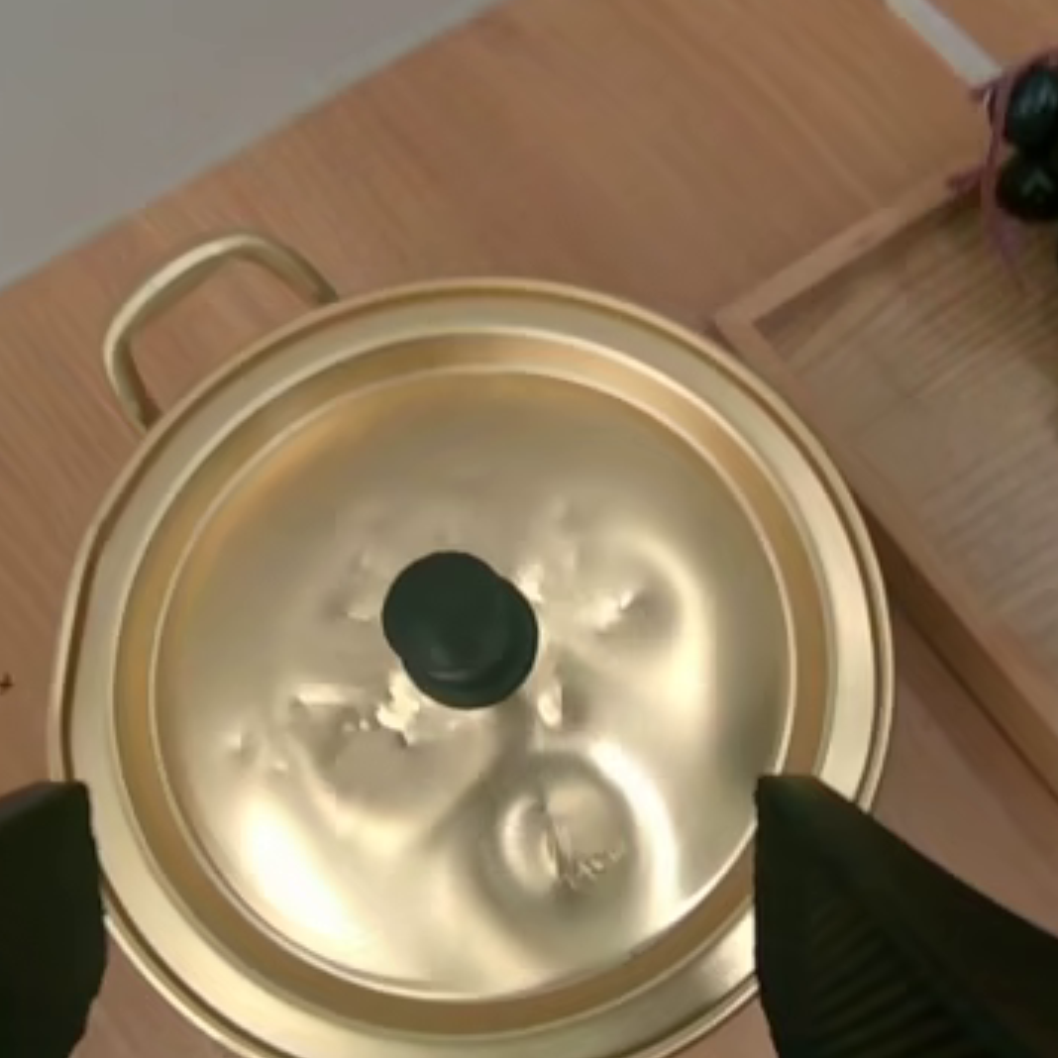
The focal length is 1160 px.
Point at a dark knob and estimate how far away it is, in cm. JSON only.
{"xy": [456, 622], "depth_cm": 20.9}
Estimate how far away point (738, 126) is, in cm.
35.8
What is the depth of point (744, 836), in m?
0.22
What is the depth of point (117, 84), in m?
0.38
